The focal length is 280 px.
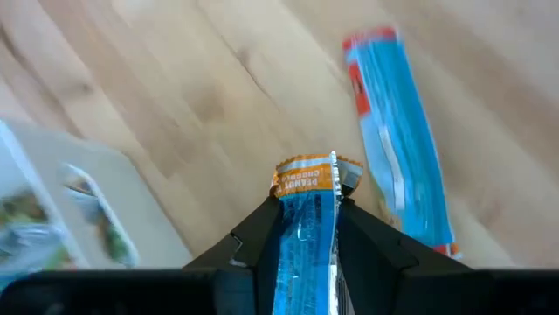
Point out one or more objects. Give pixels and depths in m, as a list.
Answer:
- blue granola bar (305, 249): 0.097 m

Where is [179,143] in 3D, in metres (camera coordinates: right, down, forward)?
(-0.068, -0.011, 0.188)

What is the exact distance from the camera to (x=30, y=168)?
11.2 centimetres

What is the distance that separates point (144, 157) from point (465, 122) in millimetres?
202

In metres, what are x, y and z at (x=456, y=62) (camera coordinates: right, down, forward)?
(0.103, -0.057, 0.165)

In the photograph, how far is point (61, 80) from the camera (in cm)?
20.6

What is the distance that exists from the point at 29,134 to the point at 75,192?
0.049m

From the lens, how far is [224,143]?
18.3cm

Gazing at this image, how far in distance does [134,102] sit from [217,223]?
0.333 ft

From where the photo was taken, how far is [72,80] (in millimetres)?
204

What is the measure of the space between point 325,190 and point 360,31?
125mm

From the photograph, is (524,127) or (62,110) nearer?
(524,127)

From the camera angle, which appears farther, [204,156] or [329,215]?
[204,156]

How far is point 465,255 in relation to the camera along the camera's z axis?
15.7cm

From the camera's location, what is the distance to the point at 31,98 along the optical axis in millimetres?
208

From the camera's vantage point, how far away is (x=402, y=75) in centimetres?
15.3

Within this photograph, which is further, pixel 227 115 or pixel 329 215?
pixel 227 115

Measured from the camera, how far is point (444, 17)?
6.61 inches
